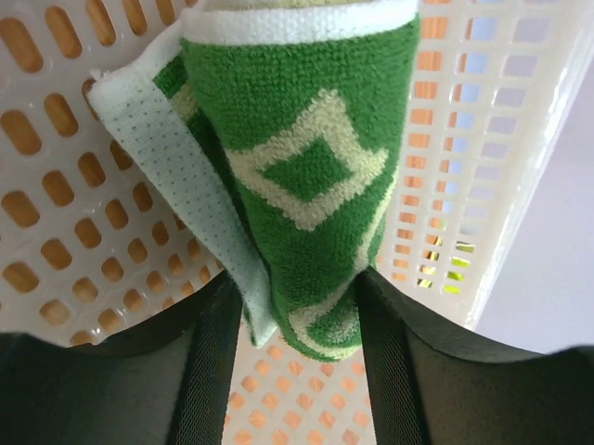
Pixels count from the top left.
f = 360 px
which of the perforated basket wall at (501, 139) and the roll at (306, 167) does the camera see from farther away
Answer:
The perforated basket wall
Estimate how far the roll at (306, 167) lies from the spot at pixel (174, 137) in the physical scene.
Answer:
3.7 centimeters
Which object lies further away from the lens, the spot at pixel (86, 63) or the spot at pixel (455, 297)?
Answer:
The spot at pixel (455, 297)
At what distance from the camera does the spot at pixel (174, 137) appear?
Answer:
9.6 centimeters
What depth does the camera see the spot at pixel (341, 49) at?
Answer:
7.5 centimeters
